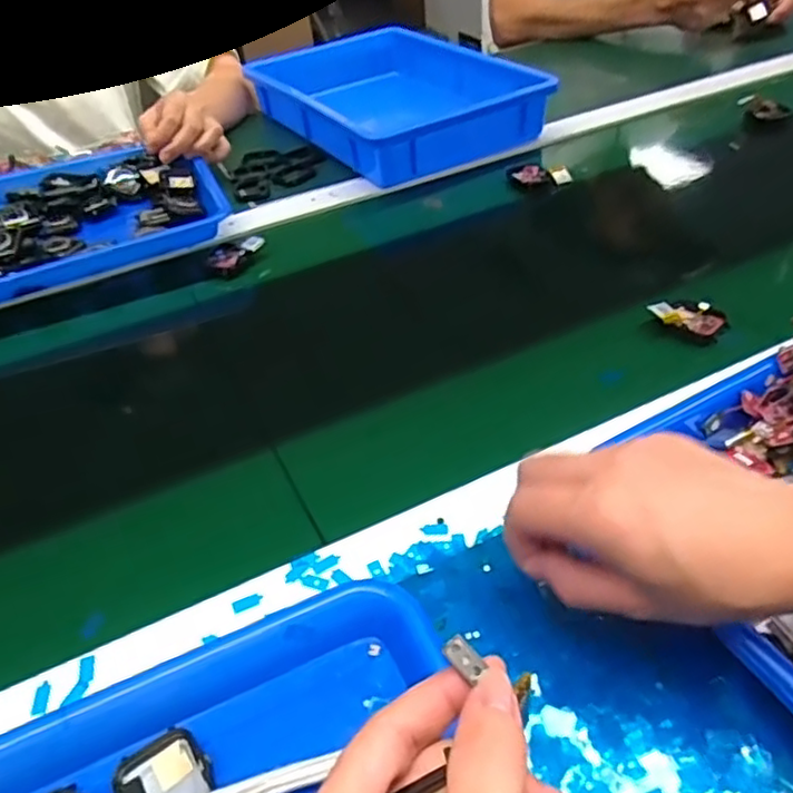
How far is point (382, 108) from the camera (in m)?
0.831
